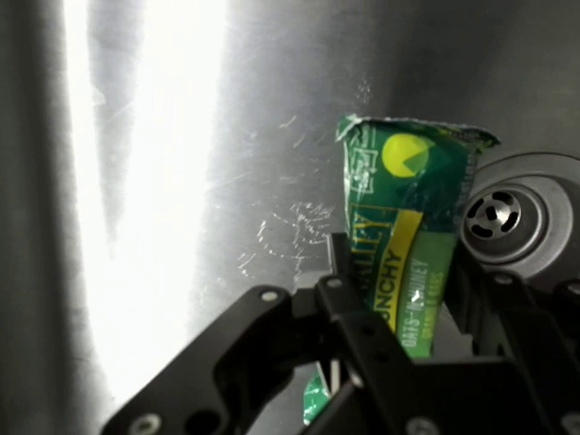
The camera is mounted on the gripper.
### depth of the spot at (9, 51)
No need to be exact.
About 21 cm

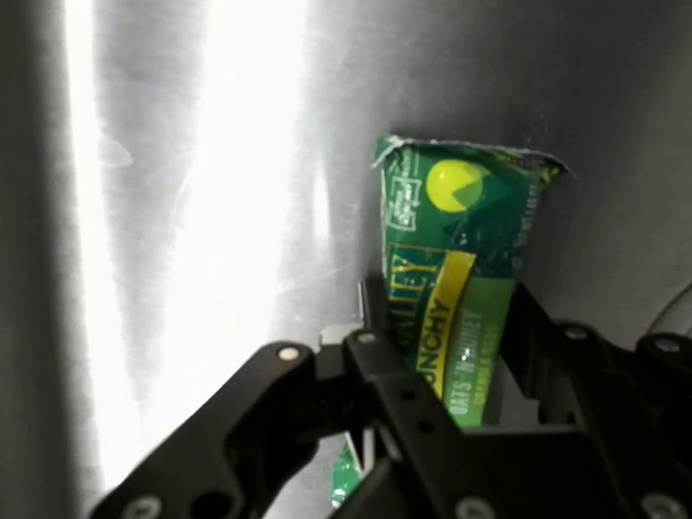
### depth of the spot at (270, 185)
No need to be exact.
About 17 cm

